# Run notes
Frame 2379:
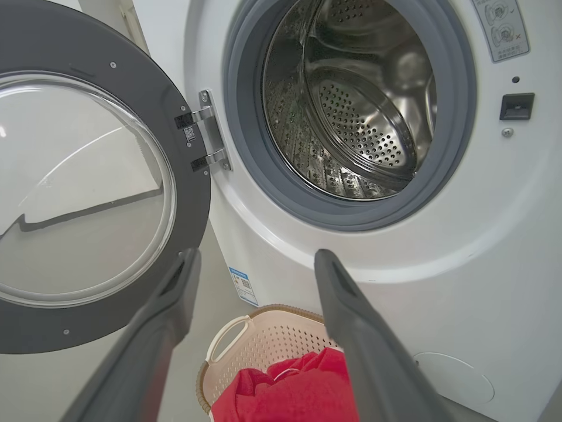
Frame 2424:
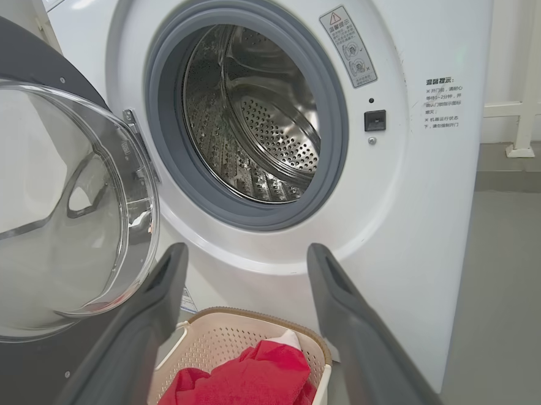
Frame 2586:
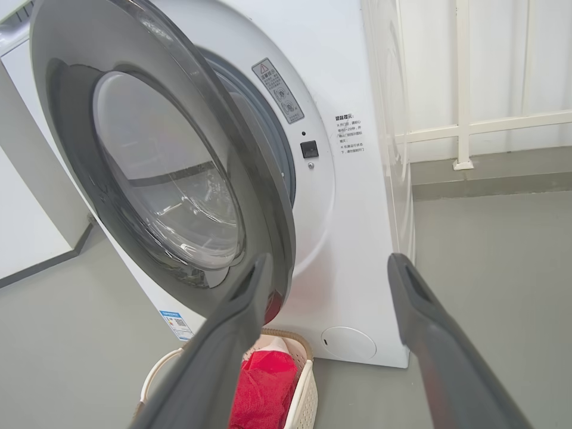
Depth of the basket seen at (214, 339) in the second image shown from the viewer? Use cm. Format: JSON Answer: {"result_cm": 56.2}
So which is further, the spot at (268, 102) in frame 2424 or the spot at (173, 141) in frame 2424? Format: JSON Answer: {"result": "spot at (268, 102) in frame 2424"}
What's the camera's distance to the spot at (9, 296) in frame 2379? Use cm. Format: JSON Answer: {"result_cm": 35.3}
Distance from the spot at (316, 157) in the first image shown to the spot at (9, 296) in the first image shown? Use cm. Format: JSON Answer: {"result_cm": 61.2}
